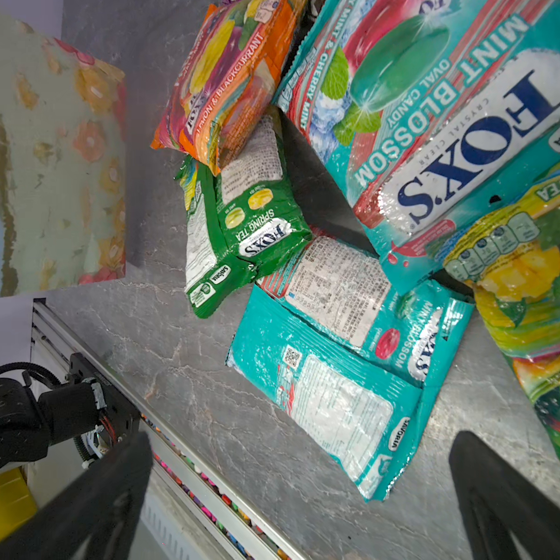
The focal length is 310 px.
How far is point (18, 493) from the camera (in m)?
0.618
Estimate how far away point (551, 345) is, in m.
0.131
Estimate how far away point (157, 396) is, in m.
0.362
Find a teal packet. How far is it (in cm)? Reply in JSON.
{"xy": [361, 411], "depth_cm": 18.4}
